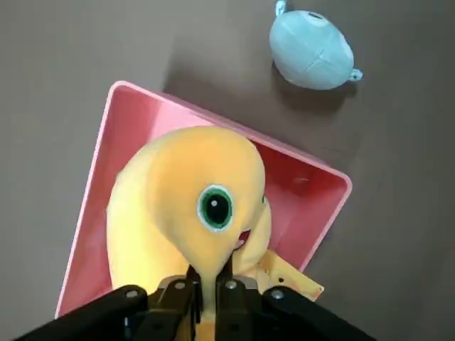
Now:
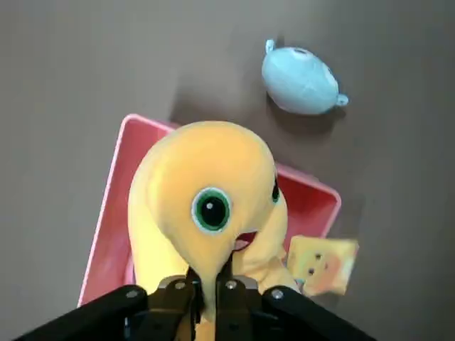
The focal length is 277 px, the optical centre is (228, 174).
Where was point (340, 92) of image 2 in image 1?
[354, 66]
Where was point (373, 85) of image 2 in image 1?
[390, 58]
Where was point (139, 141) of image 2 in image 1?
[131, 113]
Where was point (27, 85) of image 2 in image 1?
out of view
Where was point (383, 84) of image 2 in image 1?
[402, 58]
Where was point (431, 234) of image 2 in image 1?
[436, 220]
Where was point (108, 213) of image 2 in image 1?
[97, 192]
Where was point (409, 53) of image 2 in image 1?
[435, 22]
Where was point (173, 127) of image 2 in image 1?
[166, 98]
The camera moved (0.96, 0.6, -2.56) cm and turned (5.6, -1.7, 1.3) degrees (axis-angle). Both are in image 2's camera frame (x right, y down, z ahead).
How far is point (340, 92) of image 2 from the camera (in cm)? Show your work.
Same point in image 1: (354, 66)
Lens distortion: small
Without the rotation = (354, 66) rotated by (-5.6, 1.7, -1.3) degrees = (358, 92)
Parallax in x = 358 - 340 = 18 px
Pixels from centre = 358 - 228 = 130 px
Depth = (focal length × move right - pixels from centre × move ahead) / parallax = (277 × 0.96 - 130 × (-2.56)) / 18 = (265.92 - (-332.8)) / 18 = 598.72 / 18 = 33.3 cm
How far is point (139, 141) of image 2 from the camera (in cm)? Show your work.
Same point in image 1: (131, 113)
Lens distortion: small
Without the rotation = (131, 113) rotated by (-5.6, 1.7, -1.3) degrees = (141, 143)
Parallax in x = 141 - 139 = 2 px, too small to triangulate
Depth by eye ≈ 32.7 cm
